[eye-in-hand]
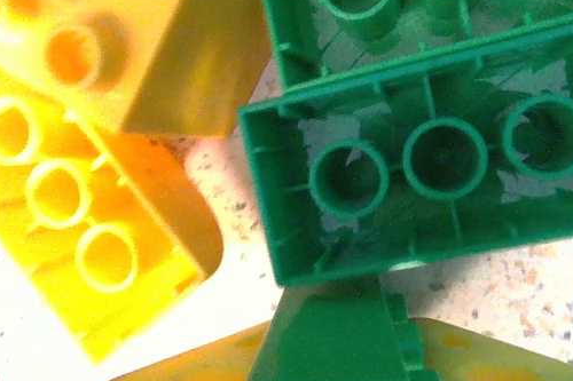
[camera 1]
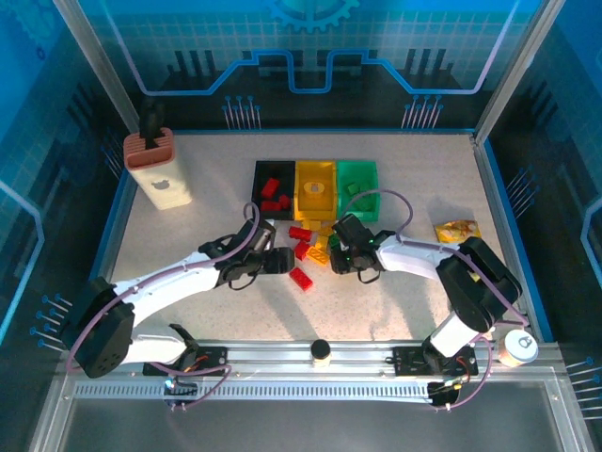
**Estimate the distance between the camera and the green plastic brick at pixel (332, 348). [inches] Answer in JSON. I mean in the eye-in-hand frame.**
{"result_in": 2.3}

